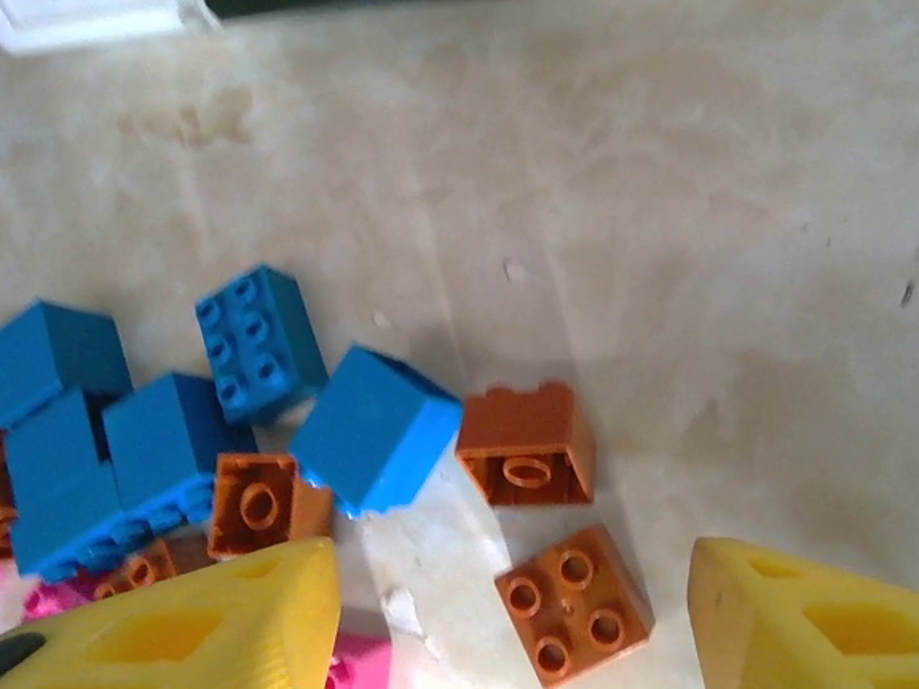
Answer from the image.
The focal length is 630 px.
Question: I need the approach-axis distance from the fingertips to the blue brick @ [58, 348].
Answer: About 13.7 centimeters along the axis.

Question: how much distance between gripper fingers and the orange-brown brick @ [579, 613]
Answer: I estimate 8.1 centimeters.

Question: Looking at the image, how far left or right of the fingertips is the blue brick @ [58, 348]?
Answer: I'd say 16.8 centimeters left.

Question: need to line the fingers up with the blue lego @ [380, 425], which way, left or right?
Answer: Easy: left.

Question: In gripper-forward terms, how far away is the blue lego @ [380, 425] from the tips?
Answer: Roughly 8.1 centimeters ahead of the tips.

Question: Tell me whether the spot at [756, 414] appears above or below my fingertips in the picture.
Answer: In the picture, the spot at [756, 414] is above the fingertips.

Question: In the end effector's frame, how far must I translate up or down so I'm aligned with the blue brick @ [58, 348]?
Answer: The gripper should go 3.3 centimeters down.

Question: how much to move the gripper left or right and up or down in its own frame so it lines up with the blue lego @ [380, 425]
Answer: Go 3.7 centimeters left and 2.9 centimeters down.

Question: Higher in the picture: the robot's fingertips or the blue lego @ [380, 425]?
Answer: In the picture, the blue lego @ [380, 425] appears higher than the robot's fingertips.

